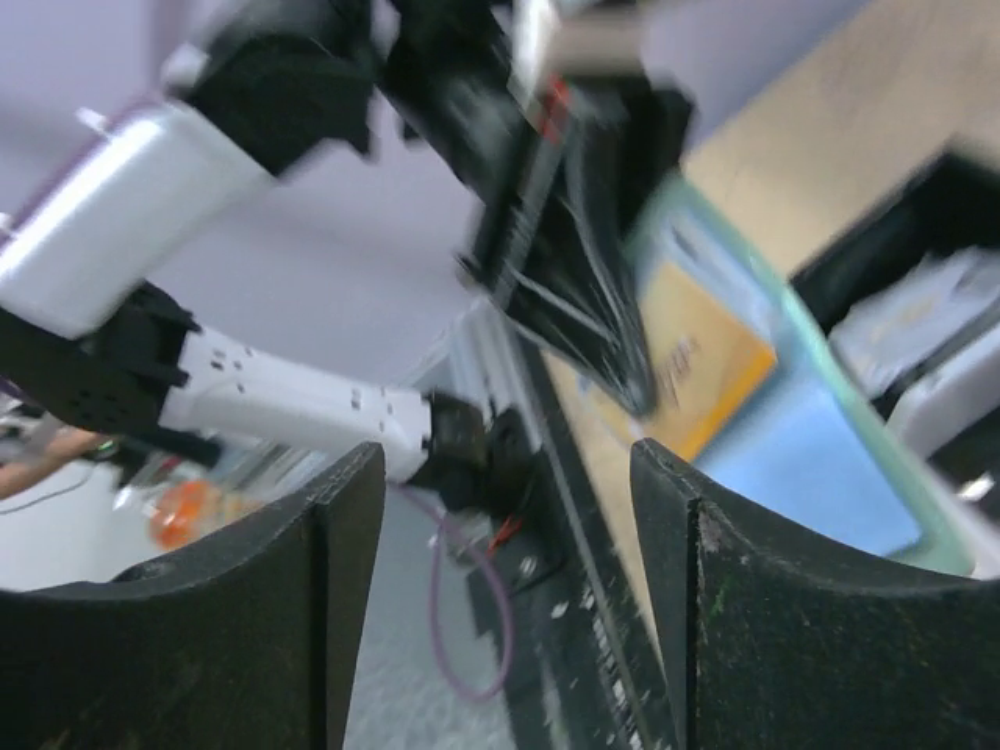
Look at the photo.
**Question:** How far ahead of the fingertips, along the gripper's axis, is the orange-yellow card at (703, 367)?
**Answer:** 0.062 m

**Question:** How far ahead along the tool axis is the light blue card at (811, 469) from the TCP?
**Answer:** 0.019 m

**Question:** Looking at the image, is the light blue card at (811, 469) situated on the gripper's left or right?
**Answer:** right

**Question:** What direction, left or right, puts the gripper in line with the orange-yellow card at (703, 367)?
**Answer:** right

